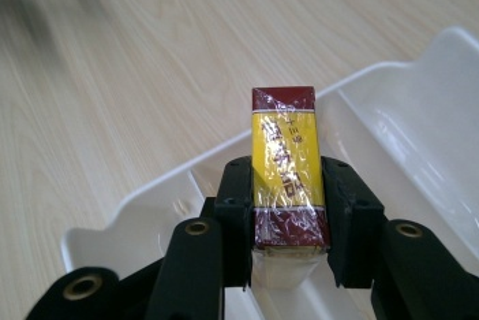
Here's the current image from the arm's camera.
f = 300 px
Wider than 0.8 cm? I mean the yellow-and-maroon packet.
yes
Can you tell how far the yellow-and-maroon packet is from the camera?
About 8.9 cm from the camera.
